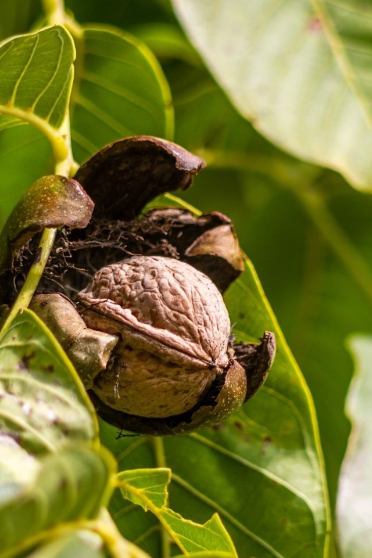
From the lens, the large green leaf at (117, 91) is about 28.6cm away.
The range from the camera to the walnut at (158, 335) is 19.9cm.
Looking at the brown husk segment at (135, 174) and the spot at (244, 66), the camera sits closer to the brown husk segment at (135, 174).
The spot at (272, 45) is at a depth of 28.5cm.
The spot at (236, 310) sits 24.4cm from the camera.
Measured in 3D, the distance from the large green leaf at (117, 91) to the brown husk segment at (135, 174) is 7.4cm.
